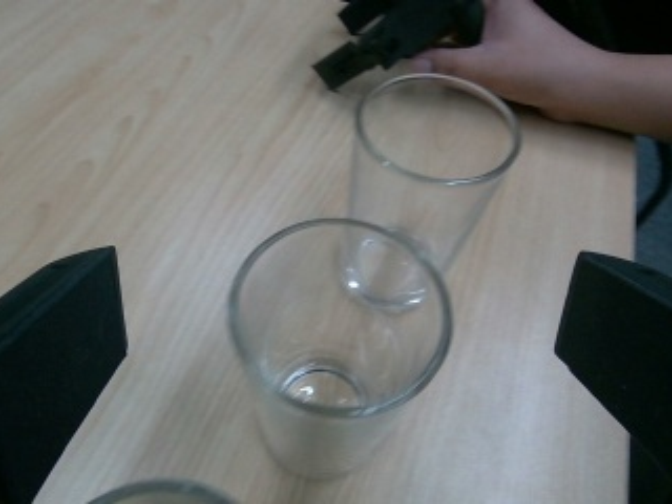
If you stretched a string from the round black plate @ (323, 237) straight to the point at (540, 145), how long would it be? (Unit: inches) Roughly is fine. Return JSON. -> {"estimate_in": null}
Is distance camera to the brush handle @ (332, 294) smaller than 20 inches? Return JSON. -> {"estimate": null}
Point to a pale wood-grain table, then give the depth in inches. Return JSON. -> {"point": [114, 158], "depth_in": 12}
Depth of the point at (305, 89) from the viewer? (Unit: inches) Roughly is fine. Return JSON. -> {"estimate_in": 14}
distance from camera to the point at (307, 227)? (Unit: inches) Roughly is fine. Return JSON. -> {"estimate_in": 6}
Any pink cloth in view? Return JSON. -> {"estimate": false}
